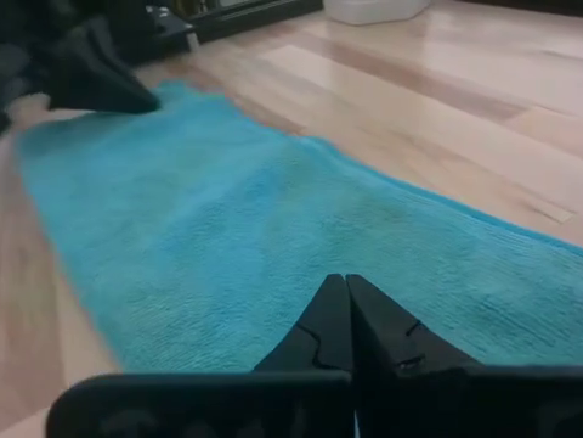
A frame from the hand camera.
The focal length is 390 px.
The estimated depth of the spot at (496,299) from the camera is 14.6 cm.
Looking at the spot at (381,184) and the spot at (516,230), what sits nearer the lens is the spot at (516,230).
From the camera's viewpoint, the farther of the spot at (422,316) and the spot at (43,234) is the spot at (43,234).
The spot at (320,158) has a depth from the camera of 23.7 cm.
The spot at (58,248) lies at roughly 21.1 cm from the camera.
